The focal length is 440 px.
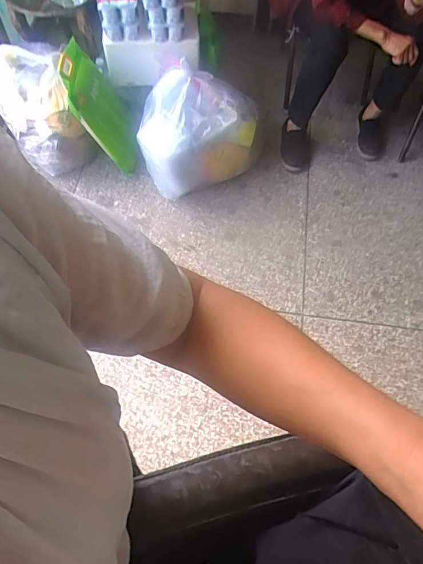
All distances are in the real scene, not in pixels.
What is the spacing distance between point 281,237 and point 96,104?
785mm

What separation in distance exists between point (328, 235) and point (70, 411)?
144.2 cm

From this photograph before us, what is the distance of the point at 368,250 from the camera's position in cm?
156.9

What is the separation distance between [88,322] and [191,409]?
1.098 meters

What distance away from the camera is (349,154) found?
69.10 inches

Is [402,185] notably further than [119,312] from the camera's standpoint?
Yes

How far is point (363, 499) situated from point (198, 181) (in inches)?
51.43

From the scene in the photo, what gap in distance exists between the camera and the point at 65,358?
24.7cm

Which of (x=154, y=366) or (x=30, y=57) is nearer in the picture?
(x=154, y=366)

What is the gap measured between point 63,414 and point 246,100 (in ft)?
4.805

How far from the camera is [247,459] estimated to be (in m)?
0.476

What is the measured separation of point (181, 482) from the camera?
0.458m

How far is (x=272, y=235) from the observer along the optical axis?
5.235ft

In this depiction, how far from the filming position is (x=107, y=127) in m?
1.543

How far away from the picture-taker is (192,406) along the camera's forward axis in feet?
4.336

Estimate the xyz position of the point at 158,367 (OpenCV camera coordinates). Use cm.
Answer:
(-16.3, 26.1, 135.5)

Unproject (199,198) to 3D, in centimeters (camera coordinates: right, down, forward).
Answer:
(-4.5, -30.8, 163.3)

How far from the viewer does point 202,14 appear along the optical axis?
5.207ft

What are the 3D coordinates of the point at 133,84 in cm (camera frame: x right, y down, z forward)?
(-29.0, -73.4, 165.1)

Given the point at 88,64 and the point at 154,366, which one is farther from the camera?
the point at 88,64

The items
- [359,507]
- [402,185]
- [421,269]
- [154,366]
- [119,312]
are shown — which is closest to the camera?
[119,312]

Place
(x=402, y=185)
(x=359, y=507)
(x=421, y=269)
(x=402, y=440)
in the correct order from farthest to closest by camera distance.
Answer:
(x=402, y=185)
(x=421, y=269)
(x=359, y=507)
(x=402, y=440)

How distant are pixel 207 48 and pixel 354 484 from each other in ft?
5.049
